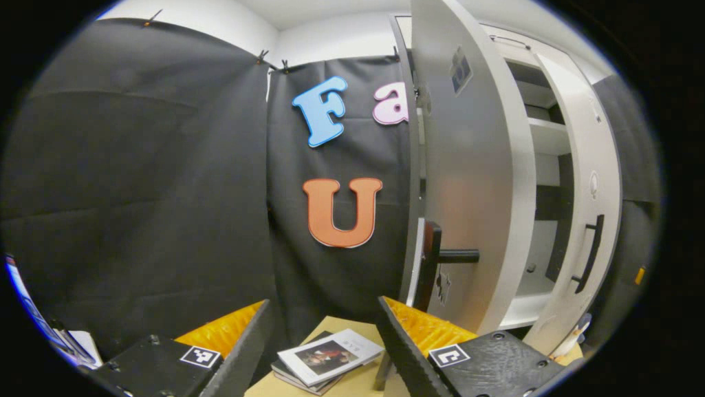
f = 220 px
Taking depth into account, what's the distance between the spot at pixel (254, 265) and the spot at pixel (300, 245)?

22.7 centimeters

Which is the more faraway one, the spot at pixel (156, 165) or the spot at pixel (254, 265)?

the spot at pixel (254, 265)

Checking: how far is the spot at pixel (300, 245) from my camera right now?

91.5 centimeters

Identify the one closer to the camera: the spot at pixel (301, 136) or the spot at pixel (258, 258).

the spot at pixel (258, 258)

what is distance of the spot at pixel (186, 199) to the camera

53.8 centimeters

